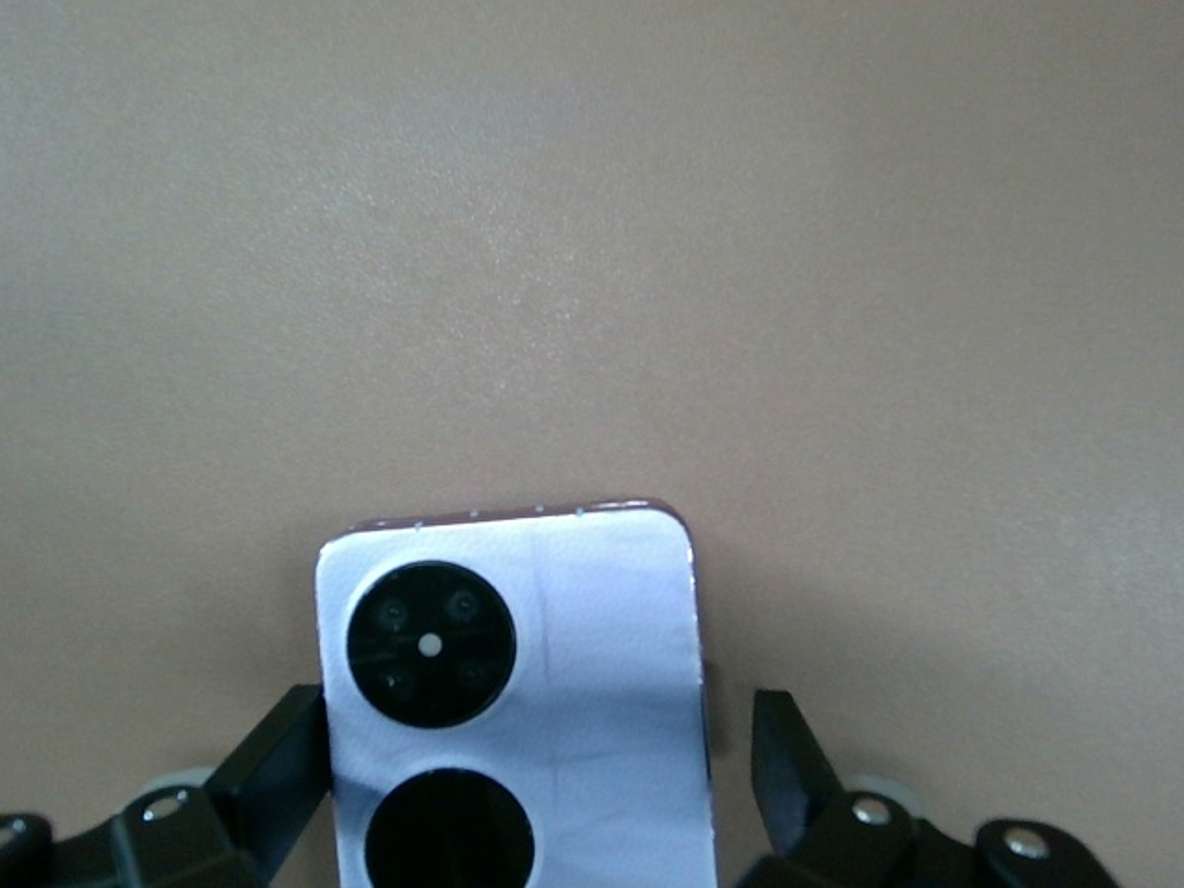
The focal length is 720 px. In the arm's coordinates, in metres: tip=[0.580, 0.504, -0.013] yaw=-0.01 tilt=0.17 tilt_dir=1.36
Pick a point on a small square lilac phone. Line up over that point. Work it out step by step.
Small square lilac phone: at (554, 646)
Going straight down, the gripper lands at: (549, 707)
Offset right in the picture ≈ 0.002 m
Offset up in the picture ≈ 0.020 m
Picture right, in the arm's axes = (cos(yaw), sin(yaw)) = (cos(-0.01), sin(-0.01)) = (1.000, -0.010)
Picture up, in the arm's axes = (-sin(yaw), cos(yaw)) = (0.010, 1.000)
Move = offset right × picture right + offset up × picture up = 0.002 × (1.000, -0.010) + 0.020 × (0.010, 1.000) = (0.002, 0.020) m
New position = tip + move = (0.580, 0.504) + (0.002, 0.020) = (0.582, 0.524) m
Length of the move = √(0.002² + 0.020²) = 0.02010 m
Lined up before the move (within 0.02 m)? 0.02010 ≥ 0.02, so no
